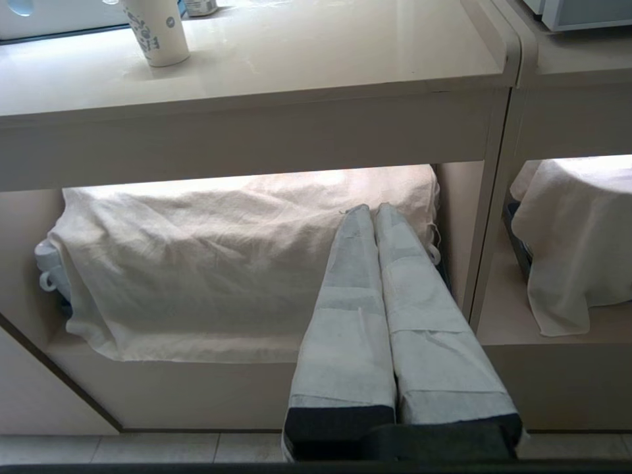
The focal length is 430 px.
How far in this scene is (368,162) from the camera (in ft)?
1.619

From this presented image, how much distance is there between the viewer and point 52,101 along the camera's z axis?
0.500 meters

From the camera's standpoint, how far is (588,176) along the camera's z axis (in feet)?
2.151

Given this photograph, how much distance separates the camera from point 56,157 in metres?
0.523

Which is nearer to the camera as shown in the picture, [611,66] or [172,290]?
[611,66]

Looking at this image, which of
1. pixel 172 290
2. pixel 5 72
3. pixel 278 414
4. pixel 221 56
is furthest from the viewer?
pixel 278 414

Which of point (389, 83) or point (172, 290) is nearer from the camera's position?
point (389, 83)

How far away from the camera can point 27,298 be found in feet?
2.748

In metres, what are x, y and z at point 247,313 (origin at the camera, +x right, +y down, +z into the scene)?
(-0.129, 0.144, 0.818)

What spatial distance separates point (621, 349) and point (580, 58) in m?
0.563

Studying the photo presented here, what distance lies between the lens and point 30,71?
0.592m

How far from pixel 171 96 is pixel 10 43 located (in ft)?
1.480

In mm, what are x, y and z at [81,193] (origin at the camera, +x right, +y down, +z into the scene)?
(-465, -86, 874)

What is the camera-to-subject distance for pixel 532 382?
2.704 feet

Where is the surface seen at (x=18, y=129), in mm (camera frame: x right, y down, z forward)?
(-336, -121, 498)

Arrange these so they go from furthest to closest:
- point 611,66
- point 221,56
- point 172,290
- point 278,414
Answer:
1. point 278,414
2. point 172,290
3. point 221,56
4. point 611,66

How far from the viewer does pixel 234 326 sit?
0.828 metres

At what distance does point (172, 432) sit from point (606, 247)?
1.081 meters

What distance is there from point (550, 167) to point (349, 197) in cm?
34.2

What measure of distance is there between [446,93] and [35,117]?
444 mm

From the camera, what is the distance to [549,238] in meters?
0.754

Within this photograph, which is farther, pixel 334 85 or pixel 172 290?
pixel 172 290

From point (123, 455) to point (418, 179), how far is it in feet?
3.324
